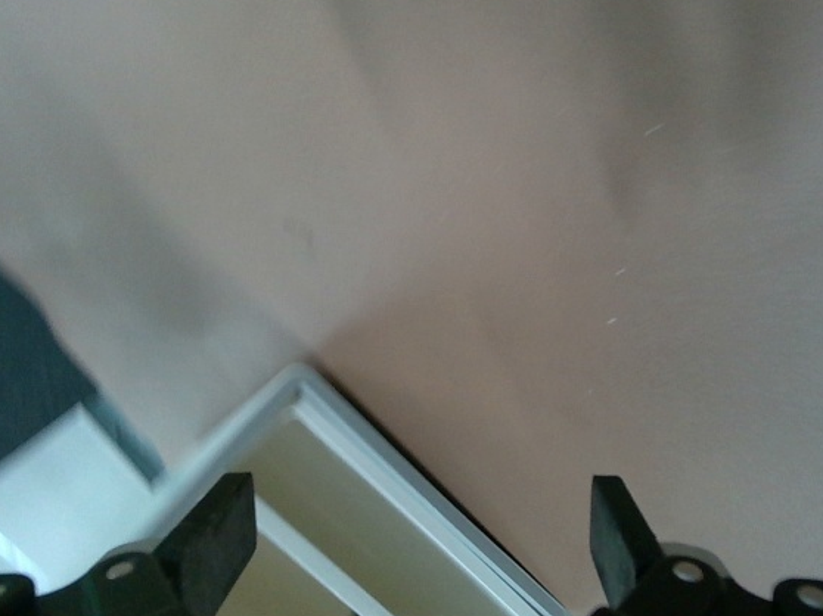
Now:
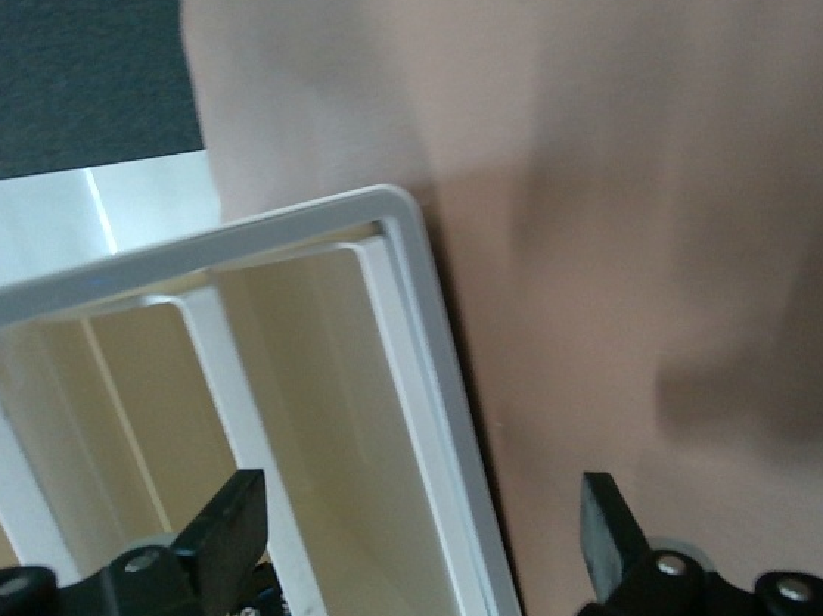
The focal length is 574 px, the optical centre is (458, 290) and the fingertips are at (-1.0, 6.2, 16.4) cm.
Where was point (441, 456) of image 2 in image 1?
[420, 506]
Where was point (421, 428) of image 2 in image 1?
[397, 496]
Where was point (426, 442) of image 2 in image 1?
[406, 503]
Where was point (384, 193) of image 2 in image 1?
[291, 373]
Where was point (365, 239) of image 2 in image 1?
[296, 404]
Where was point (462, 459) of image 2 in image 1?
[431, 500]
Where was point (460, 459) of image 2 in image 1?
[430, 500]
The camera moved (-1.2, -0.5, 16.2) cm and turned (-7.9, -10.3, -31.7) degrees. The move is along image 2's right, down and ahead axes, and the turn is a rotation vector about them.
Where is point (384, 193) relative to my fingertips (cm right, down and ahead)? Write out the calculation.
Match in image 1: (291, 373)
Lens distortion: small
With the camera's turn undone = (291, 373) rotated by (7.9, 10.3, 31.7) degrees = (397, 227)
Shift in y = 227 - 193 = 34 px
Pixels from centre = 227 - 290 = -63 px
Depth = (focal length * move down - pixels from centre * move ahead) / shift = (574 * (-0.5) - (-63) * 16.2) / 34 = (-287 - (-1020.6)) / 34 = 733.6 / 34 = 21.6 cm
Right of the camera = (x - centre x) * depth / focal length = (384 - 458) * 21.6 / 574 = -2.8 cm
Down from the camera = (y - centre y) * depth / focal length = (193 - 290) * 21.6 / 574 = -3.7 cm
Offset = (right, down, depth) - fingertips = (-2.8, -3.7, 21.6) - (-1.0, 6.2, 16.4) = (-1.8, -9.9, 5.2) cm
Is that point where the fingertips would close? no
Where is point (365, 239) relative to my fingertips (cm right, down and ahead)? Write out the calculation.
Match in image 1: (296, 404)
Lens distortion: small
With the camera's turn undone = (296, 404) rotated by (7.9, 10.3, 31.7) degrees = (386, 255)
Shift in x = 386 - 365 = 21 px
Pixels from centre = 386 - 458 = -72 px
Depth = (focal length * move right - pixels from centre * move ahead) / shift = (574 * (-1.2) - (-72) * 16.2) / 21 = (-688.8 - (-1166.4)) / 21 = 477.6 / 21 = 22.7 cm
Right of the camera = (x - centre x) * depth / focal length = (365 - 458) * 22.7 / 574 = -3.7 cm
Down from the camera = (y - centre y) * depth / focal length = (239 - 290) * 22.7 / 574 = -2.0 cm
Offset = (right, down, depth) - fingertips = (-3.7, -2.0, 22.7) - (-1.0, 6.2, 16.4) = (-2.7, -8.2, 6.3) cm
Is that point where the fingertips would close? no
